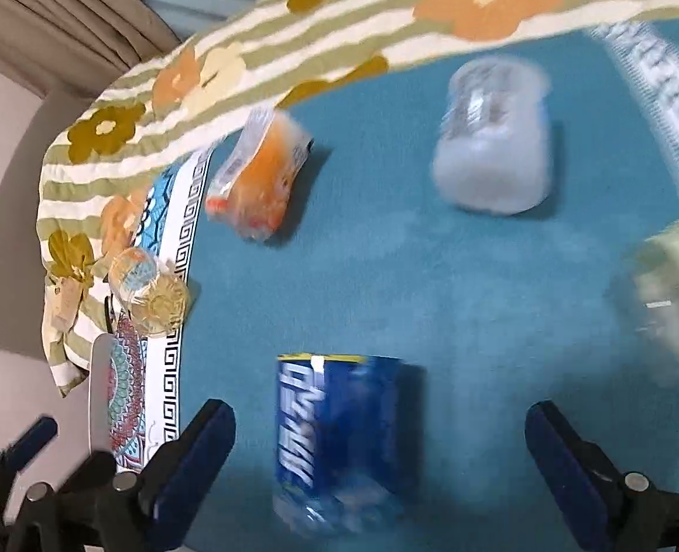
1. How far away does pixel column 233, row 346 sit from the point where this was shot? I need it in inches. Digits only.
10.3
2. If you measured straight from pixel column 155, row 54 to pixel column 608, row 300 with a ruler, what would you get? I need it in inches. Digits only.
66.3
3. How far do you reckon pixel column 322, row 392 is from pixel column 377, row 443? I need it in inches. Digits only.
1.3
